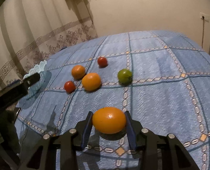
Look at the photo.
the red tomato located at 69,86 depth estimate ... 0.20 m
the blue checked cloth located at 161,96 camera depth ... 0.13 m
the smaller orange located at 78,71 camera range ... 0.23 m
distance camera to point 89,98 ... 0.18 m
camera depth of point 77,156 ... 0.10 m
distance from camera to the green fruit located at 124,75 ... 0.17 m
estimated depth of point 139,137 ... 0.07 m
